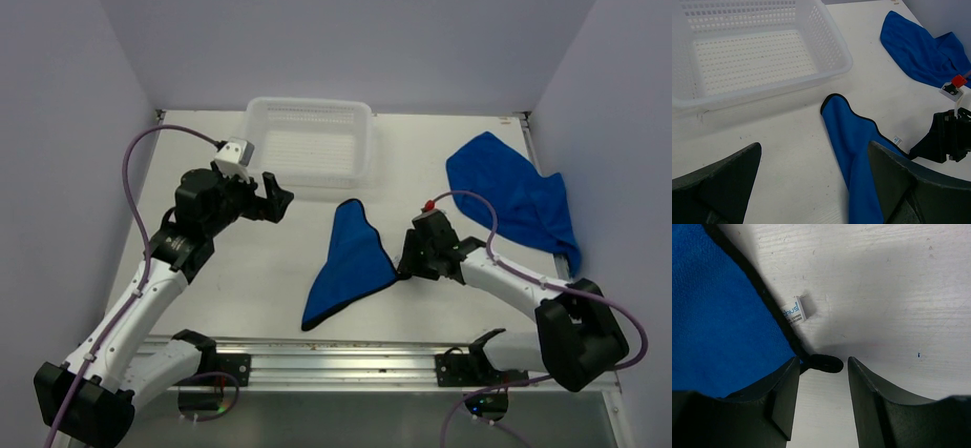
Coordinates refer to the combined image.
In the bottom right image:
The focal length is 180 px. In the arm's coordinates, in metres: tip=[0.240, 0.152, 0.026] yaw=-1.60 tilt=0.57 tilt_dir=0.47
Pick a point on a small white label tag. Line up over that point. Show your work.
Small white label tag: at (796, 310)
Spot straight below the gripper: (829, 351)
Gap right in the picture ≈ -0.029 m
Gap up in the picture ≈ 0.036 m
Picture right, in the arm's axes = (cos(yaw), sin(yaw)) = (cos(-1.60), sin(-1.60)) = (-0.029, -1.000)
Picture up, in the arm's axes = (-sin(yaw), cos(yaw)) = (1.000, -0.029)
Move = gap right × picture right + gap up × picture up = -0.029 × (-0.029, -1.000) + 0.036 × (1.000, -0.029) = (0.037, 0.028) m
Target = tip + move = (0.240, 0.152) + (0.037, 0.028) = (0.277, 0.180) m
Distance to move = √(0.037² + 0.028²) = 0.046 m
Lined up before the move (within 0.02 m)? 0.046 ≥ 0.02, so no
